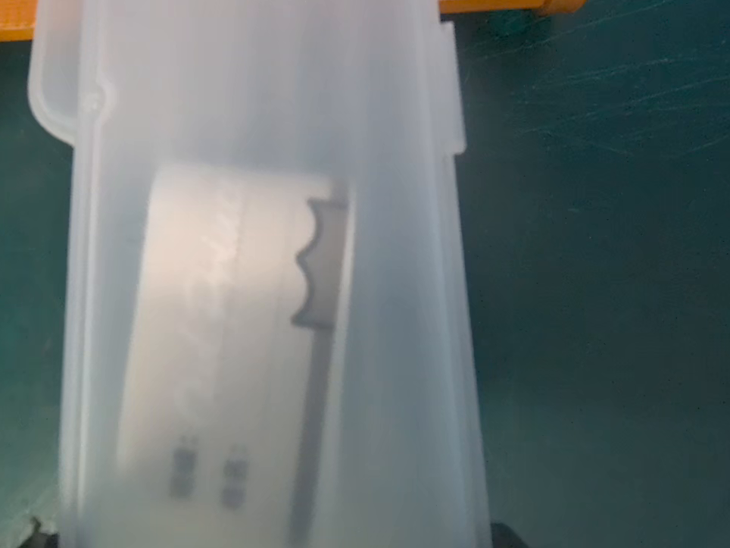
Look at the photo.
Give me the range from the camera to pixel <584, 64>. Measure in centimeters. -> 21.3 centimeters
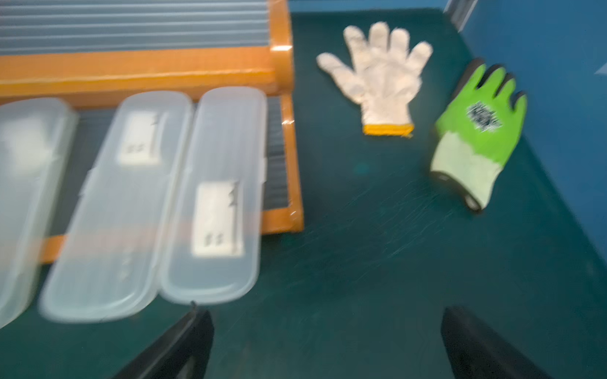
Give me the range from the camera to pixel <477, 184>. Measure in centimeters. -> 27.6 centimeters
